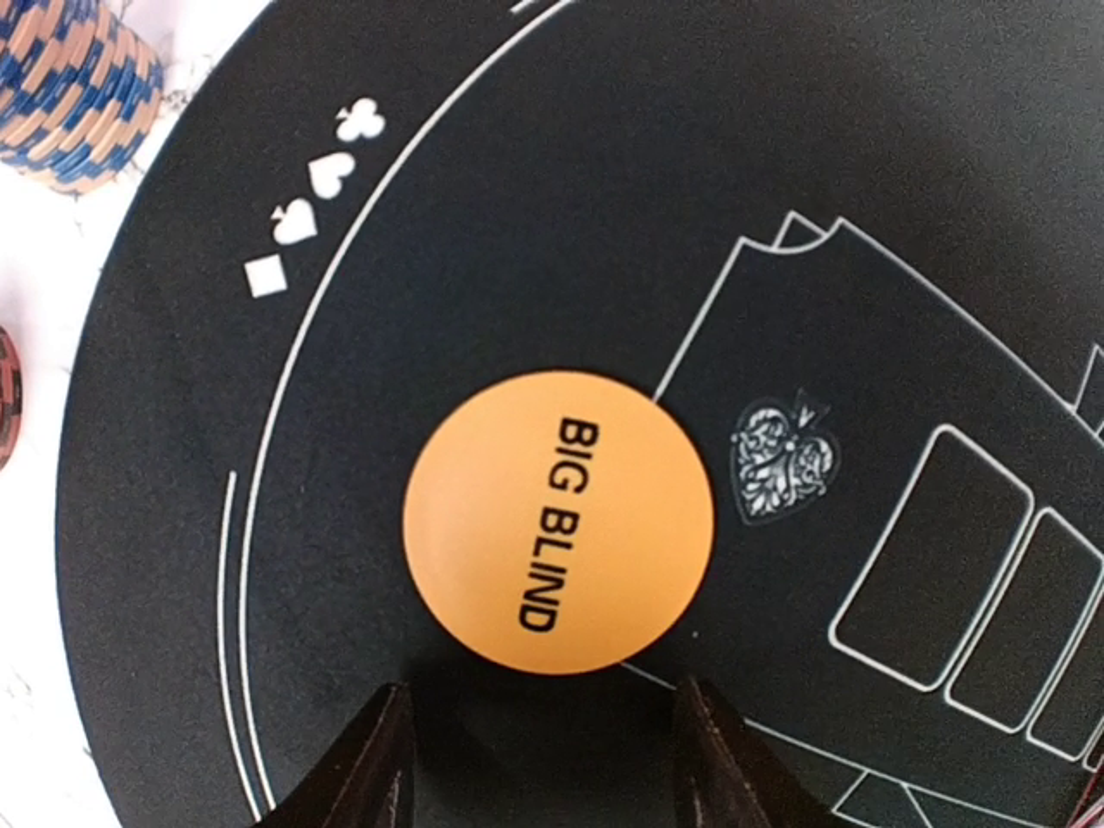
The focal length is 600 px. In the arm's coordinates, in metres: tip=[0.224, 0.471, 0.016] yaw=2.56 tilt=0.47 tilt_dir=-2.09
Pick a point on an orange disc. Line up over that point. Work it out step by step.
Orange disc: pixel (558, 516)
Going straight down, the gripper lands at: (545, 706)
Gap right in the image ≈ 0.002 m
Gap up in the image ≈ 0.035 m
Image right, in the arm's axes = (cos(yaw), sin(yaw)) = (cos(2.56), sin(2.56)) = (-0.836, 0.549)
Image up, in the arm's axes = (-sin(yaw), cos(yaw)) = (-0.549, -0.836)
Move = gap right · image right + gap up · image up = 0.002 · (-0.836, 0.549) + 0.035 · (-0.549, -0.836) = (-0.021, -0.028) m
Goal = tip + move = (0.224, 0.471) + (-0.021, -0.028) = (0.203, 0.443) m
Distance to move = √((-0.021)² + (-0.028)²) = 0.035 m
Lined up before moving (within 0.02 m)? 0.035 ≥ 0.02, so no
